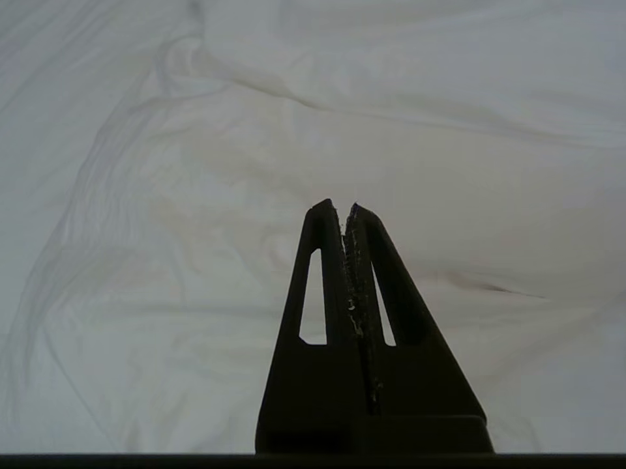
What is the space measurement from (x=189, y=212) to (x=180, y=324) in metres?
0.099

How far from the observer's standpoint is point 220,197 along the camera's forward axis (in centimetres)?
37.5

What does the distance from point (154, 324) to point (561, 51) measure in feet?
1.221

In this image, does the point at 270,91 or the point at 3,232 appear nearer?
the point at 270,91

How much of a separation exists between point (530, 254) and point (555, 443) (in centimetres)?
15.4

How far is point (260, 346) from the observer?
32.9cm

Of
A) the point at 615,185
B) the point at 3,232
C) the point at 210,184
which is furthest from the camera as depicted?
the point at 3,232

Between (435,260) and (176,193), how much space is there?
0.243 m

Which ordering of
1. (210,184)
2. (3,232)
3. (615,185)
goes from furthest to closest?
(3,232) → (210,184) → (615,185)

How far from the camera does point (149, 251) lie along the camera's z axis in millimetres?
376

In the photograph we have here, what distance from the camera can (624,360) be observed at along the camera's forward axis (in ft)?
1.069

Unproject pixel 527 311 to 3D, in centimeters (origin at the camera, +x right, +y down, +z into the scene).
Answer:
(15.3, 5.5, 29.9)

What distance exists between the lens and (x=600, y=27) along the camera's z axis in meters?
0.286

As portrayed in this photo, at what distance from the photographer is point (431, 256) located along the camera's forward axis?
0.290m

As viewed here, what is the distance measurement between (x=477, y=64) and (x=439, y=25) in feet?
0.168

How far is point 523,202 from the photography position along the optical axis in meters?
0.288

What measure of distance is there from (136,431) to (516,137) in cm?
37.3

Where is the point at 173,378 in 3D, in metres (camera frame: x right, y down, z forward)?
(-0.114, 0.117, 0.344)

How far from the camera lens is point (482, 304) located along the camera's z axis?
29.7 cm

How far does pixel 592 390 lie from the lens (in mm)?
324

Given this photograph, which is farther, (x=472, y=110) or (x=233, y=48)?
(x=233, y=48)

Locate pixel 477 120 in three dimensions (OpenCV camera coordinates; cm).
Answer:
(12.3, -8.6, 31.5)

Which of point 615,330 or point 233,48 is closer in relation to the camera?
point 615,330
